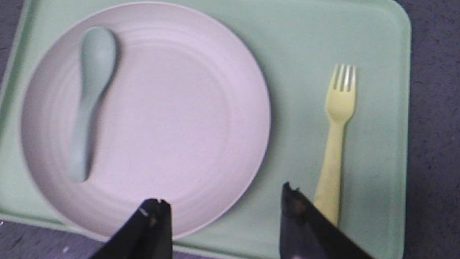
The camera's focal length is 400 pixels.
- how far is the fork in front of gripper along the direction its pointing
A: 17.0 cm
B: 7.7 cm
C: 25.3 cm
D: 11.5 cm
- C
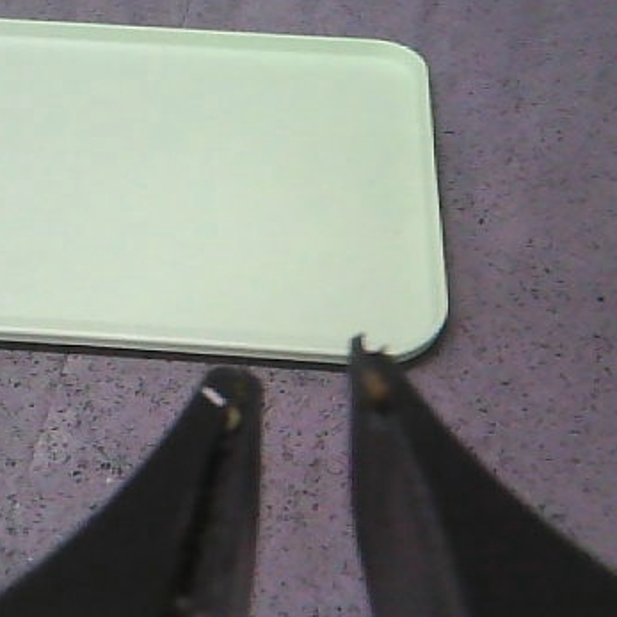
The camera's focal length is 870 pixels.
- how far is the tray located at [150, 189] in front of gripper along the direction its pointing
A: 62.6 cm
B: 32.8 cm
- B
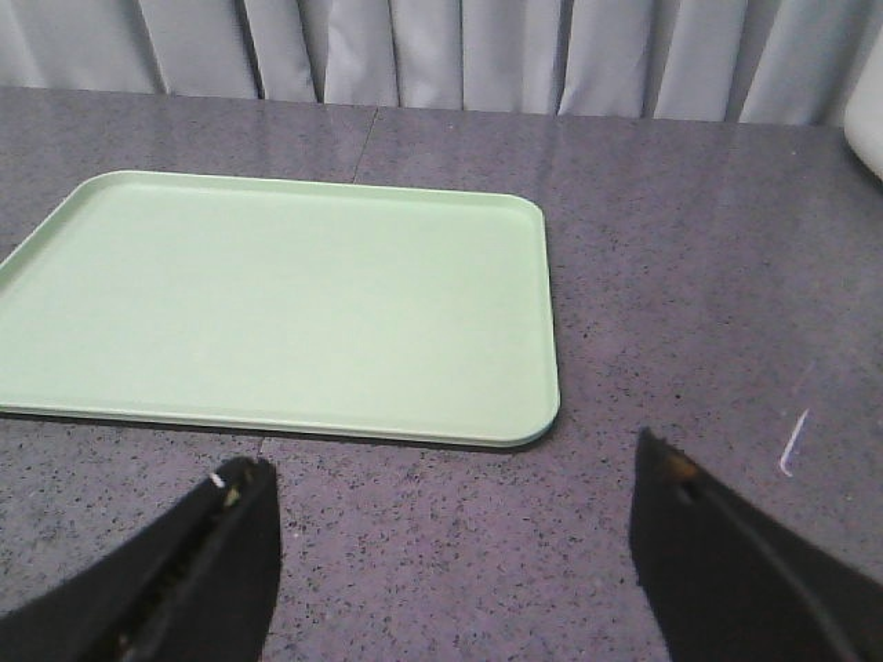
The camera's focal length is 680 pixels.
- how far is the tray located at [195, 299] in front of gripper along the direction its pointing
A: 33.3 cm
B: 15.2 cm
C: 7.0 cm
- A
